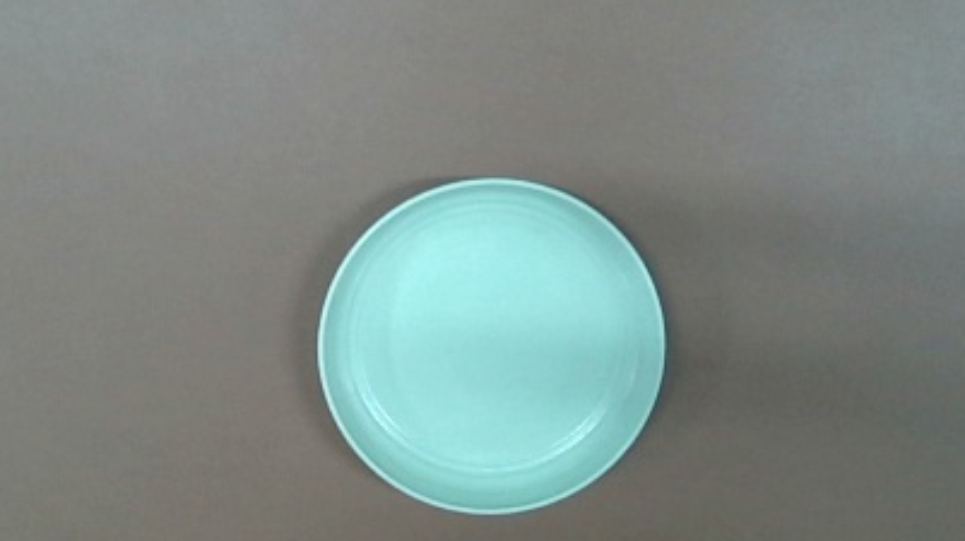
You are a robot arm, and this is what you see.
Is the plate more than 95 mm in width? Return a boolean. true
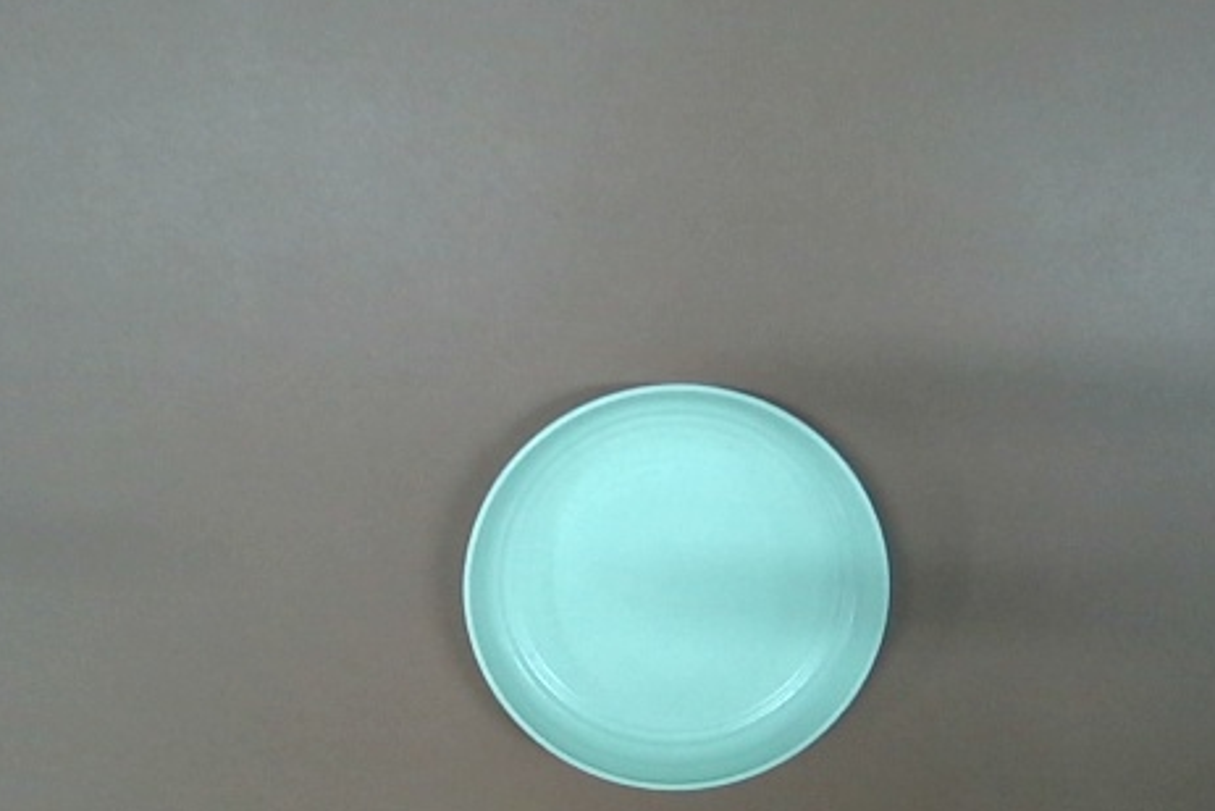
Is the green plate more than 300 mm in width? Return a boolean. false
